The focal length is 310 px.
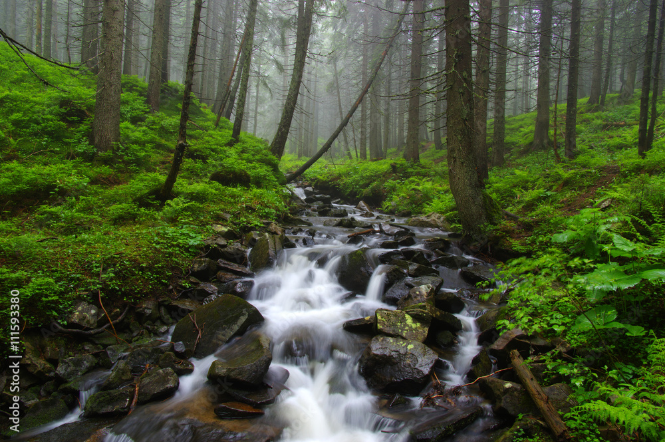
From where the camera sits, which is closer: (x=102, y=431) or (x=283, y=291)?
(x=102, y=431)

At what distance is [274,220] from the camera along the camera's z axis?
30.5 feet

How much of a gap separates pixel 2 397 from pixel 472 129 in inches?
342

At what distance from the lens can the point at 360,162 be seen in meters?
18.9

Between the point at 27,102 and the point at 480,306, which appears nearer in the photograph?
the point at 480,306

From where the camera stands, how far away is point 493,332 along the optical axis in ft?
15.1

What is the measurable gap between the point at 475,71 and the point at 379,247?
296 inches

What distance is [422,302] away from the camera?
524cm

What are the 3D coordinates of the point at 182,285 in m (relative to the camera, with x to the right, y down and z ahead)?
(-2.70, 1.16, 5.53)

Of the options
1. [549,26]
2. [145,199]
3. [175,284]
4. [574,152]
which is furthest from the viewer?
[549,26]

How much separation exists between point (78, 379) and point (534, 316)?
227 inches

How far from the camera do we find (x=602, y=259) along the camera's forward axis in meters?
4.12

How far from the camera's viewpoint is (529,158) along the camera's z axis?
43.6 feet

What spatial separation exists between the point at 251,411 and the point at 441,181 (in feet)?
37.5

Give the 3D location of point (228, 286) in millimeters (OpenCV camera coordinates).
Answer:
(-2032, 1286, 6004)

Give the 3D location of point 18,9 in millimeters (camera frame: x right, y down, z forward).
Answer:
(-38179, -25750, 37438)

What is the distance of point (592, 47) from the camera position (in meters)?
29.1

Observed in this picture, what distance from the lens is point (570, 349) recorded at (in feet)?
11.1

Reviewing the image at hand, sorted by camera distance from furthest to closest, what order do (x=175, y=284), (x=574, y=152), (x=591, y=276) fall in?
1. (x=574, y=152)
2. (x=175, y=284)
3. (x=591, y=276)

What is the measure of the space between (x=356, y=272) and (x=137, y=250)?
13.7 feet

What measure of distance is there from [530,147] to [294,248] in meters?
12.9

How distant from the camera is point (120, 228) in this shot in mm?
5980
